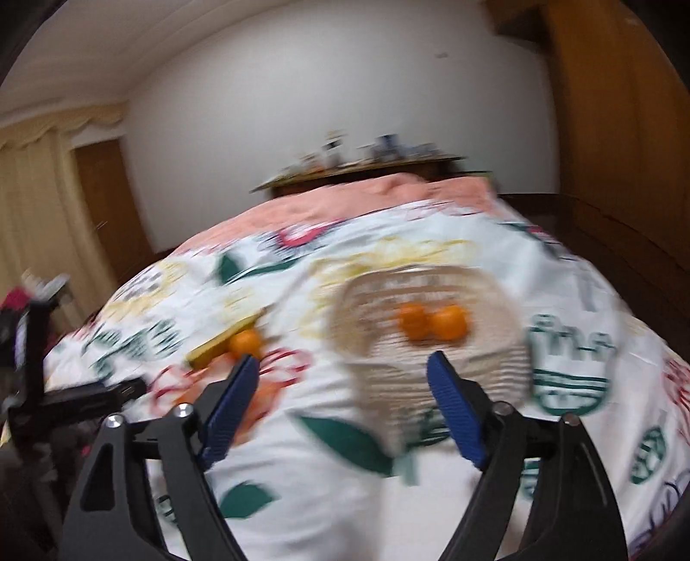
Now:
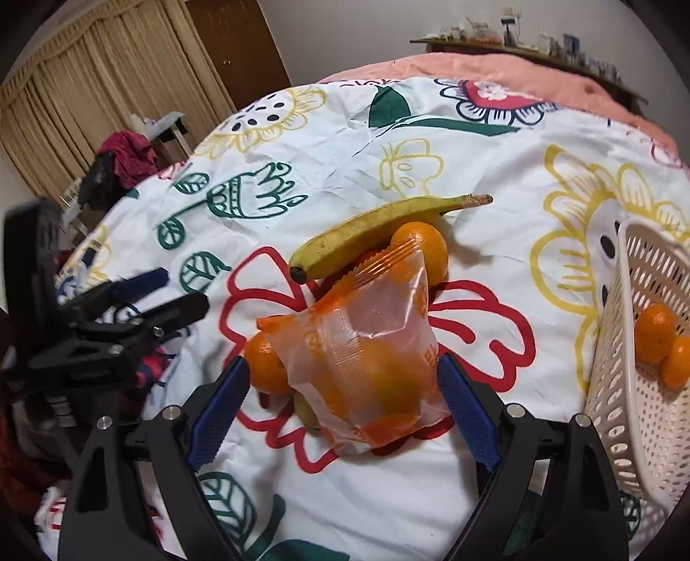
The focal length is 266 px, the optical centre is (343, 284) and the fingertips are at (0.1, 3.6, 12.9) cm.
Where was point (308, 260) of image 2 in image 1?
[193, 357]
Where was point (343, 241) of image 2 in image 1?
[209, 347]
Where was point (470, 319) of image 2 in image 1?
[274, 364]
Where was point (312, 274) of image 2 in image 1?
[196, 364]
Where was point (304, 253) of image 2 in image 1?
[190, 355]
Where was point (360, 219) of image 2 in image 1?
[215, 338]
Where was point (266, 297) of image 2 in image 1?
[175, 390]
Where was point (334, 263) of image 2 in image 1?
[205, 360]
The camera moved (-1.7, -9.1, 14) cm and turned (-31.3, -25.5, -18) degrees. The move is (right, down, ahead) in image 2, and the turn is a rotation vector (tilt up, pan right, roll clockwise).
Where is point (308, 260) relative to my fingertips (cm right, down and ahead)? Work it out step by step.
Same point in image 1: (193, 357)
Lens distortion: too large to triangulate
Depth by eye ≈ 14.1 cm
Right of the camera = (x - centre x) · depth / focal length = (308 - 343) · 14.1 / 266 = -1.9 cm
Down from the camera = (y - centre y) · depth / focal length = (260 - 284) · 14.1 / 266 = -1.3 cm
From the fingertips = (right, down, depth) - fingertips = (-1.9, -1.3, 14.1) - (0.1, 3.6, 12.9) = (-2.0, -4.9, 1.2) cm
Between the fingers? no
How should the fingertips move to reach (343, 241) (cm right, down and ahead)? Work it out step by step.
Same point in image 1: (209, 347)
Lens distortion: too large to triangulate
Depth by eye ≈ 15.8 cm
Right of the camera = (x - centre x) · depth / focal length = (343 - 343) · 15.8 / 266 = 0.0 cm
Down from the camera = (y - centre y) · depth / focal length = (241 - 284) · 15.8 / 266 = -2.6 cm
From the fingertips = (right, down, depth) - fingertips = (0.0, -2.6, 15.8) - (0.1, 3.6, 12.9) = (-0.1, -6.2, 2.9) cm
Between the fingers? no
